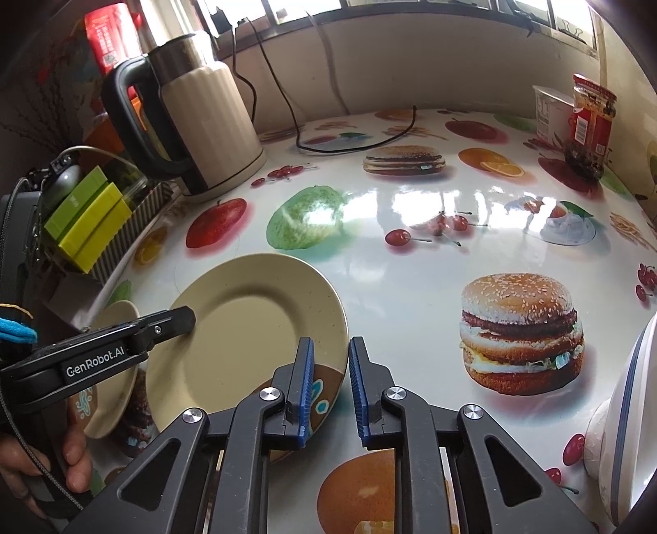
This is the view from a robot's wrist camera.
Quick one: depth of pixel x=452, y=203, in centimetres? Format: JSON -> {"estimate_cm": 19.2}
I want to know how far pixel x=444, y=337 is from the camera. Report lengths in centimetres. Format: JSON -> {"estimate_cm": 13.0}
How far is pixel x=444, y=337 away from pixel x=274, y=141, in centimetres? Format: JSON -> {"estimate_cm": 41.3}
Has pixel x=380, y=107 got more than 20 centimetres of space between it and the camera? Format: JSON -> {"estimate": true}
